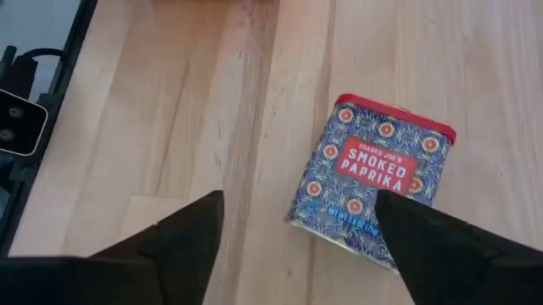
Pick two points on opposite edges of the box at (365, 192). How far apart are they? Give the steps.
True span ≈ 7.8 cm
Edges: (342, 246), (402, 110)
Span in pixels = √((402 − 342)² + (246 − 110)²) = 149 px
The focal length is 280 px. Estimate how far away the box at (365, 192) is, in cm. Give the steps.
Depth = focal length × true span ÷ span in pixels = 280 × 7.8 ÷ 149 = 14.7 cm
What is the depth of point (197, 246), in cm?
7.8
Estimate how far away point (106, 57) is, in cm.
24.6
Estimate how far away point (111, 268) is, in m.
0.044
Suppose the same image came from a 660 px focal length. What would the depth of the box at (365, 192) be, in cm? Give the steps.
Depth = focal length × true span ÷ span in pixels = 660 × 7.8 ÷ 149 = 34.6 cm
